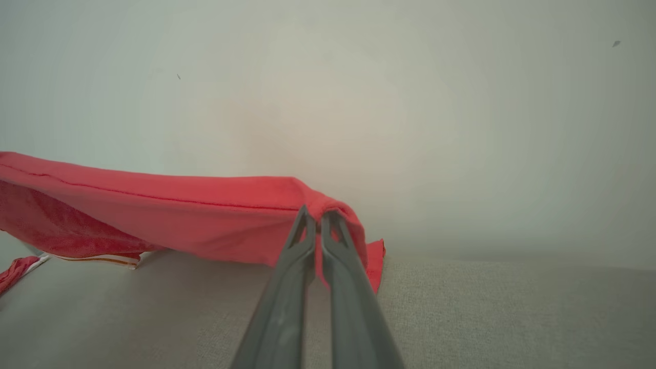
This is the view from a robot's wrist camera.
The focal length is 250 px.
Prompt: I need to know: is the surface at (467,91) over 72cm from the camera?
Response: no

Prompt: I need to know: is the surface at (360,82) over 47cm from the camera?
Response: no

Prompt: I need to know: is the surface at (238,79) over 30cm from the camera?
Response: yes

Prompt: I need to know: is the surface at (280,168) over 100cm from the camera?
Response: no

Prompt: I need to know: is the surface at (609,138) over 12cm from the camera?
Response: yes

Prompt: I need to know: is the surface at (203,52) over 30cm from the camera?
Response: yes

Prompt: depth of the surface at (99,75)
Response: 47.4cm

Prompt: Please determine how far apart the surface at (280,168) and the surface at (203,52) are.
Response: 21.4cm

